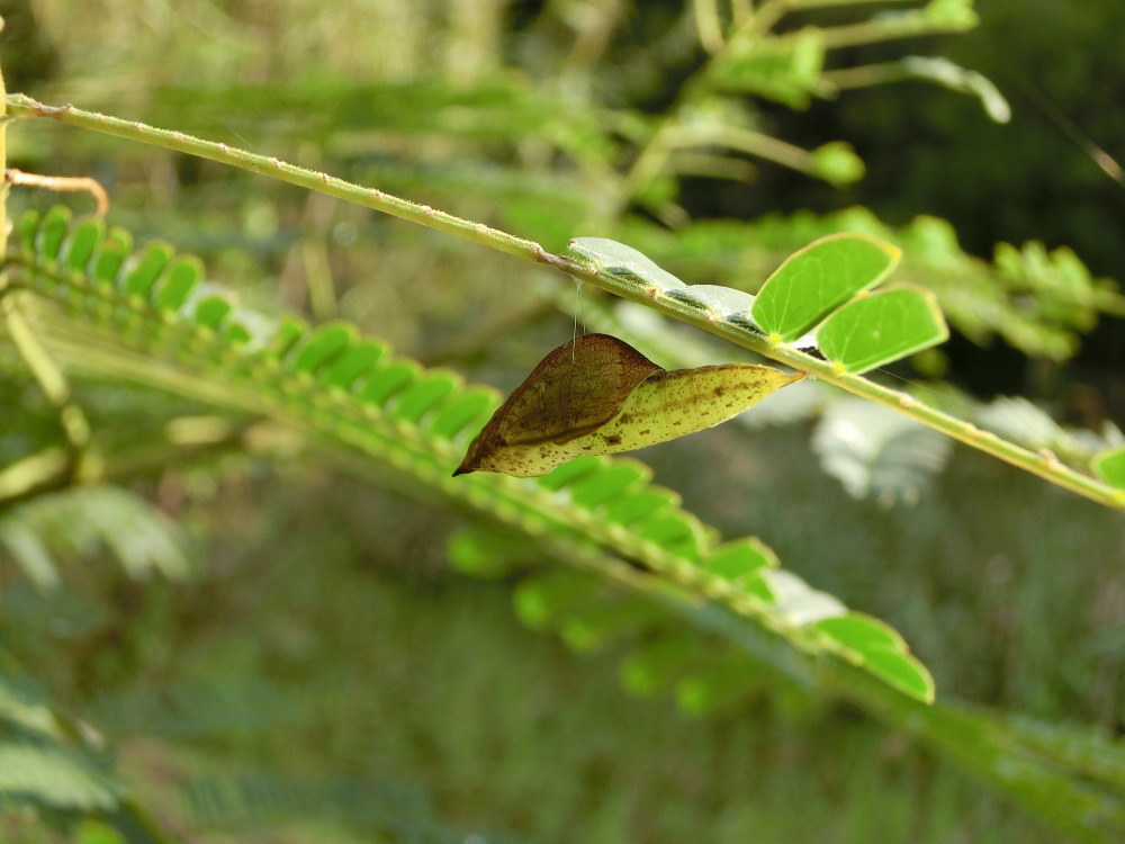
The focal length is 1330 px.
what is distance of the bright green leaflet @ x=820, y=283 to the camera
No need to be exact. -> 10 cm
